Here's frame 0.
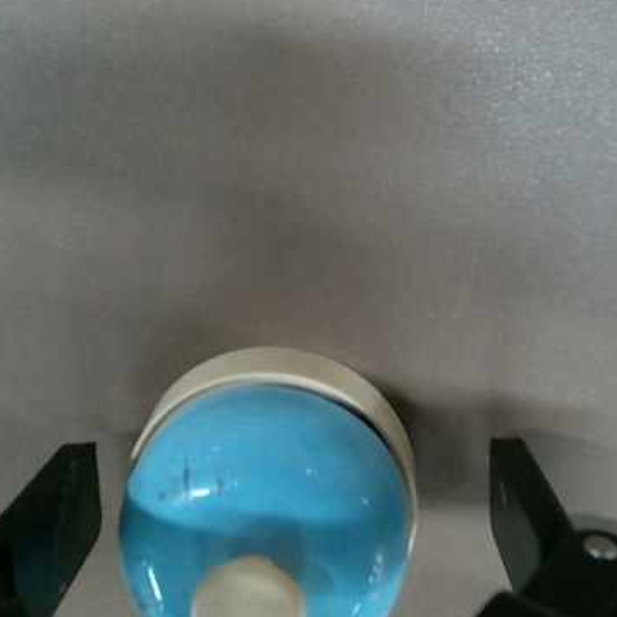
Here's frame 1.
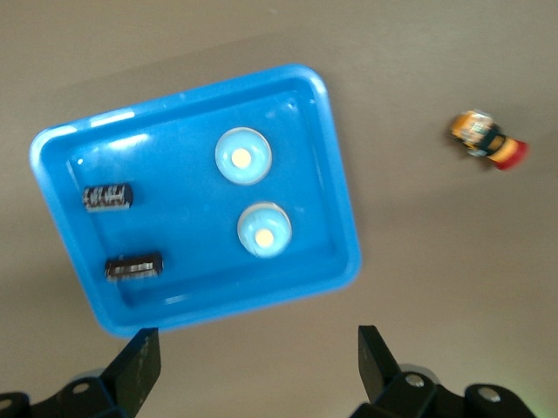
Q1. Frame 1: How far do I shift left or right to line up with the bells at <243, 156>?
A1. left: 2.7 centimeters

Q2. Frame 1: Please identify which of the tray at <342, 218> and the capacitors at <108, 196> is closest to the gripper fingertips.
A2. the tray

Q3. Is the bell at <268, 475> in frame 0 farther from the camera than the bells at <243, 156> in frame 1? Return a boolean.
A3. false

